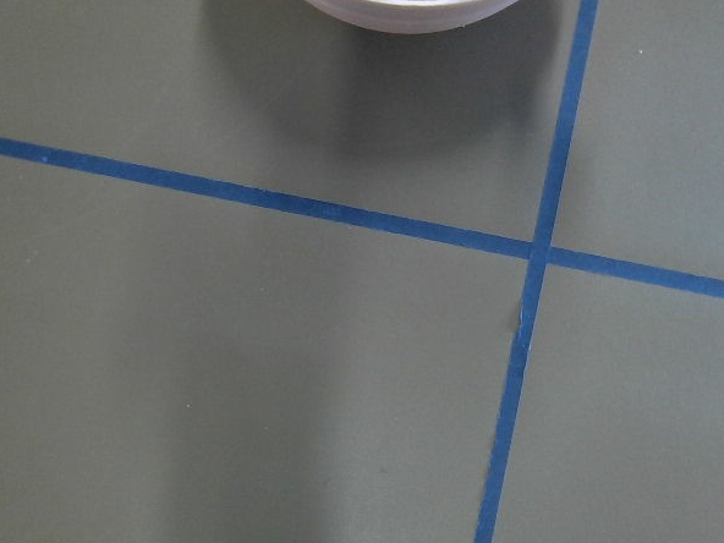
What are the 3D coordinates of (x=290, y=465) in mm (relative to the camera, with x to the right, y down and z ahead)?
(-41, 110, 322)

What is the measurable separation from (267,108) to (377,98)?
2.49 inches

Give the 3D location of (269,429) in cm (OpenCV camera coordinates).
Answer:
(-5.2, 9.0, 32.2)

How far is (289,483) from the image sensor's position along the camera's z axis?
32.2 cm

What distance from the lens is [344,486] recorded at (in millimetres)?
322

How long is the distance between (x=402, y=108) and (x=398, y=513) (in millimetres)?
230

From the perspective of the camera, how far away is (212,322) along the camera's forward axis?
1.057 feet

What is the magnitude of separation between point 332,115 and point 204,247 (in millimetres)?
105

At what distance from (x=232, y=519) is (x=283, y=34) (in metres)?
0.28

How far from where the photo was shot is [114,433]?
0.32 meters

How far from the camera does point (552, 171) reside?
12.69 inches

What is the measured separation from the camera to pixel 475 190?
32.2 centimetres

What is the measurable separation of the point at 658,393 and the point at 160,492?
288 millimetres

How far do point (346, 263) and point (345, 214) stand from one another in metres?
0.03

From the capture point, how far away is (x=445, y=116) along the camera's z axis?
323 mm

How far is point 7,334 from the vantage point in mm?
322

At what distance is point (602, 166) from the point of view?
1.058 feet

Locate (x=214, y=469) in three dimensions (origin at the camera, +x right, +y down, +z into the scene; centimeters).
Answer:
(-8.4, 11.2, 32.2)
